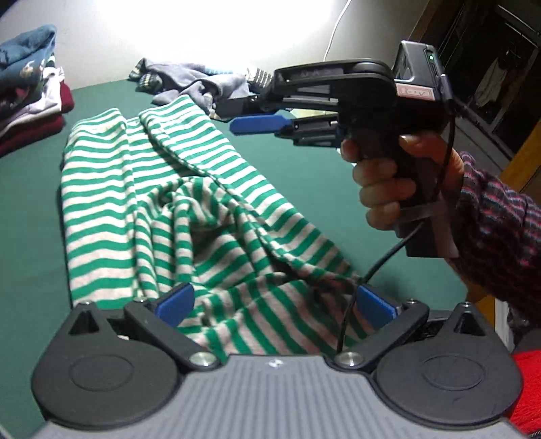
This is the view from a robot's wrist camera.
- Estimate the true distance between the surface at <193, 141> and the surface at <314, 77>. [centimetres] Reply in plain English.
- About 24.9 cm, straight-line.
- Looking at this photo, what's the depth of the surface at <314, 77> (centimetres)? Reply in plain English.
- Its depth is about 14.8 cm.
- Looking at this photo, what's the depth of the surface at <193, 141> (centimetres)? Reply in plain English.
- Depth: 34.5 cm.
